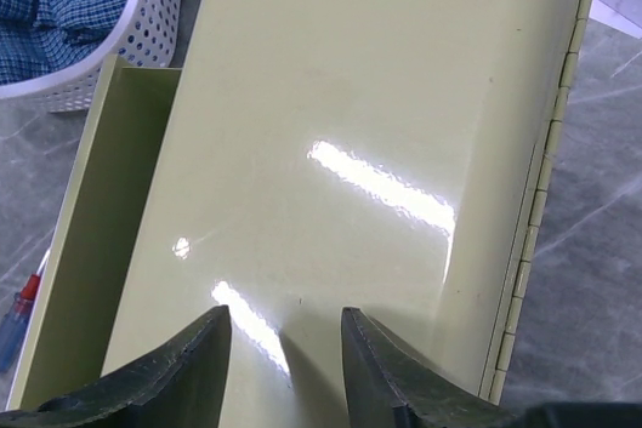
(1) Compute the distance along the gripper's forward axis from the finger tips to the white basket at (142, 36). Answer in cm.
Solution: 30.0
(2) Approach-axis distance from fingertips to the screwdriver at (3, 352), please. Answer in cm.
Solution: 13.4
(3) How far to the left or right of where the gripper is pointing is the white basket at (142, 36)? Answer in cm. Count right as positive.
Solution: -12.6
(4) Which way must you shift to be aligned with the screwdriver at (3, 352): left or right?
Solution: left
